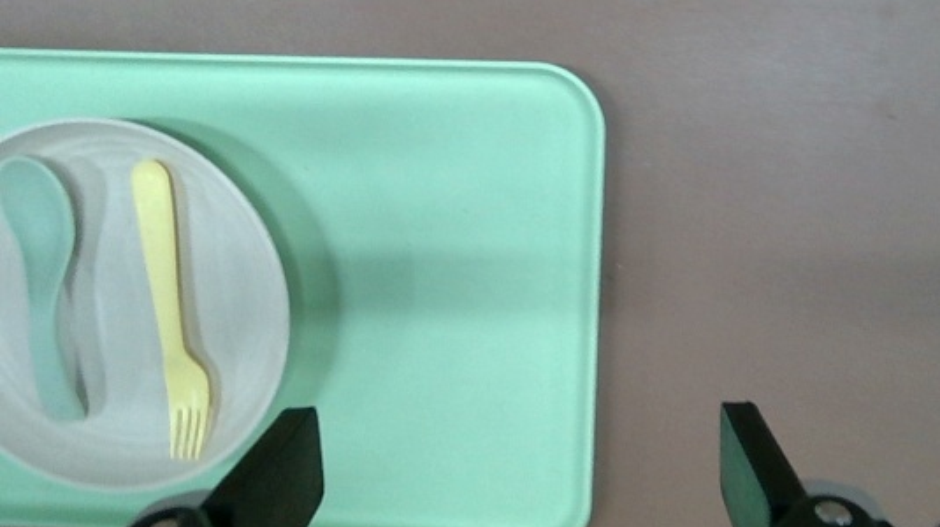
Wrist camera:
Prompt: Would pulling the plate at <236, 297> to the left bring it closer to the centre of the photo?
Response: no

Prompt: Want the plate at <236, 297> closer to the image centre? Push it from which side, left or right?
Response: left

